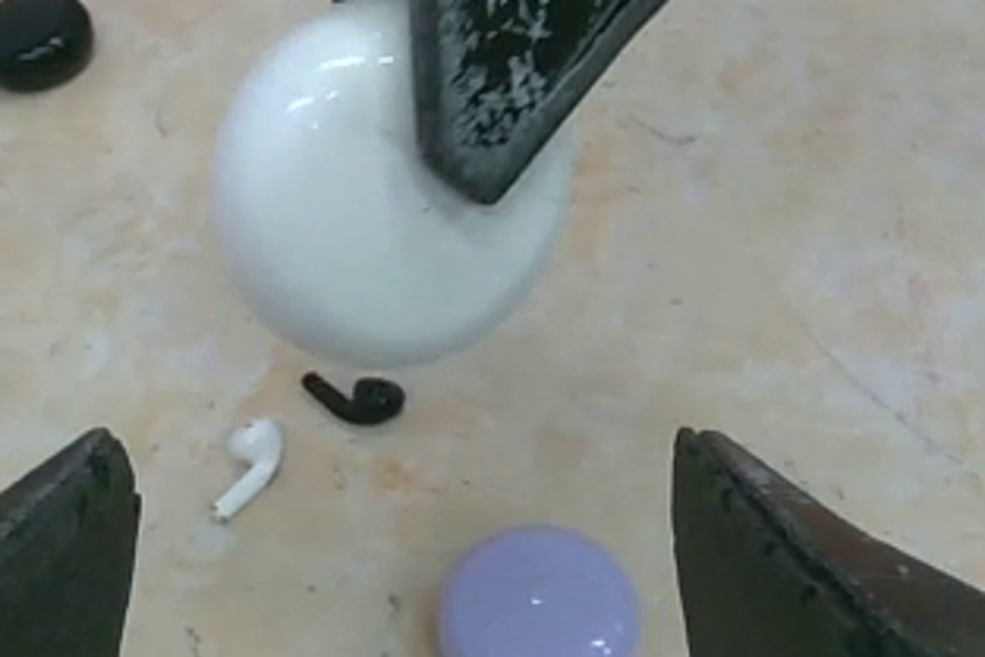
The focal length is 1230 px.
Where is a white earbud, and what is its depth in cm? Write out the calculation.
Pixel: (259, 466)
Edge pixels: (243, 503), (261, 420)
Apparent size = sqrt((261 - 243)**2 + (503 - 420)**2) = 85 px
True size ~ 2.4 cm
Distance from the camera = focal length * true size / apparent size = 1230 * 2.4 / 85 = 34.7 cm
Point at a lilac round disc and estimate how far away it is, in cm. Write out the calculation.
Pixel: (536, 623)
Edge pixels: (439, 625), (637, 625)
Apparent size = 637 - 439 = 198 px
True size ~ 4.8 cm
Distance from the camera = focal length * true size / apparent size = 1230 * 4.8 / 198 = 29.8 cm
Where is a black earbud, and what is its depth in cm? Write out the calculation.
Pixel: (354, 397)
Edge pixels: (314, 397), (402, 405)
Apparent size = sqrt((402 - 314)**2 + (405 - 397)**2) = 88 px
True size ~ 2.7 cm
Distance from the camera = focal length * true size / apparent size = 1230 * 2.7 / 88 = 37.7 cm
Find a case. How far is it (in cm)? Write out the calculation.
Pixel: (388, 196)
Edge pixels: (242, 84), (511, 306)
Apparent size = sqrt((511 - 242)**2 + (306 - 84)**2) = 349 px
True size ~ 4.5 cm
Distance from the camera = focal length * true size / apparent size = 1230 * 4.5 / 349 = 15.9 cm
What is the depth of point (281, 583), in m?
0.335
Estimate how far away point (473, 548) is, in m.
0.317
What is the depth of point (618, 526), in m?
0.334
